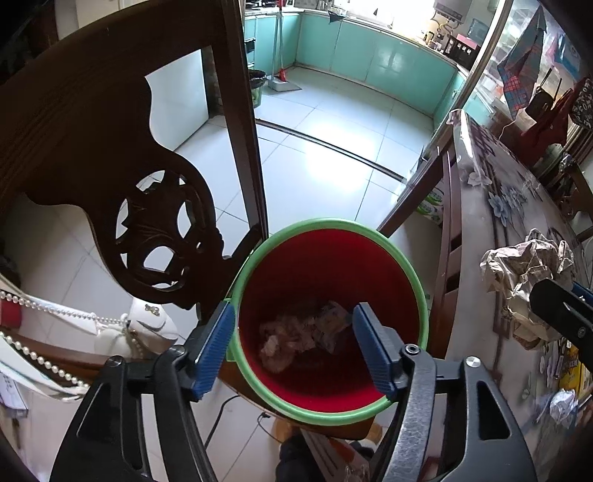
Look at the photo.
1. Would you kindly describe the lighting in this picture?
Bright daylight at the back, dimmer in front.
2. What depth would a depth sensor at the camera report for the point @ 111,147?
129 millimetres.
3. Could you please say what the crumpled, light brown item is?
It looks like a piece of crumpled paper or packaging.
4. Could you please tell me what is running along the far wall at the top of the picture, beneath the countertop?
It is a row of turquoise kitchen cabinets.
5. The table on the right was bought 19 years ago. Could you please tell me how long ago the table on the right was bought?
19 years ago.
